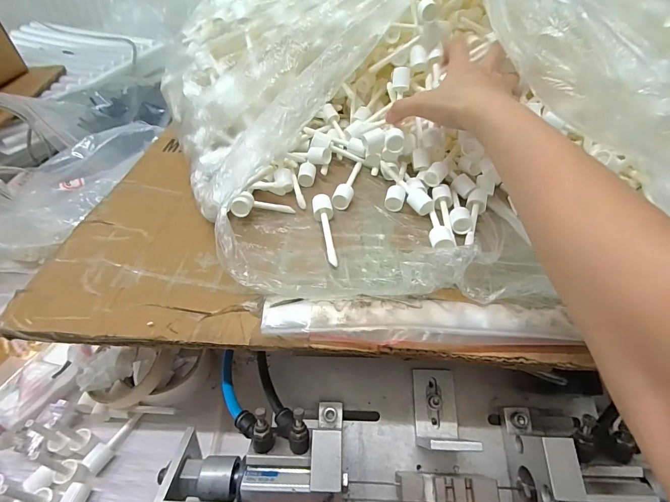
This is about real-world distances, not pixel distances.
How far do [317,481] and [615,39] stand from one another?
40.5cm

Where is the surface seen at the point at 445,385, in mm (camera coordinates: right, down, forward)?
(98, 119, 312)

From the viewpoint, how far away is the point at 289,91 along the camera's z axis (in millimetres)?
323

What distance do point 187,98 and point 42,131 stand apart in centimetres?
40.0

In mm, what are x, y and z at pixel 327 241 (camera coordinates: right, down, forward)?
(-7, -9, 314)

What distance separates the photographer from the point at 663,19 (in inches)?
13.34

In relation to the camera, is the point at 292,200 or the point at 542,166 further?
the point at 292,200

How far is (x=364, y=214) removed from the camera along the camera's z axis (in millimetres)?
348

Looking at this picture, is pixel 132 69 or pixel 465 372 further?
pixel 132 69

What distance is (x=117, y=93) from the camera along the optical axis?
72.2 centimetres

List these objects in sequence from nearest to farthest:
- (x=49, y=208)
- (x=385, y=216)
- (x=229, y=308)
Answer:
(x=229, y=308) → (x=385, y=216) → (x=49, y=208)

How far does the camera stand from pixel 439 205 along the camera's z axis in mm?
352

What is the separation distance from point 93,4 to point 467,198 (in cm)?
129.1

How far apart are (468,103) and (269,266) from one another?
21.0 centimetres

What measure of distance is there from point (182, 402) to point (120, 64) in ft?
2.50

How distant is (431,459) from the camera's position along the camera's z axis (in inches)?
11.56

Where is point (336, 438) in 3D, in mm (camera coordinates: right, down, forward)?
(1, 129, 241)

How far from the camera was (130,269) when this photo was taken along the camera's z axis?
0.31 metres

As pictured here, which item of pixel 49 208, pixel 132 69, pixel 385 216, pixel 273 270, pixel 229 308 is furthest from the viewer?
pixel 132 69

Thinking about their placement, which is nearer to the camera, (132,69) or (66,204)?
(66,204)

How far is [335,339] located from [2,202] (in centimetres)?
51.6

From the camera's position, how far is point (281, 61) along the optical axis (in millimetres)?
351

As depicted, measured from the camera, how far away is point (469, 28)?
0.40 m
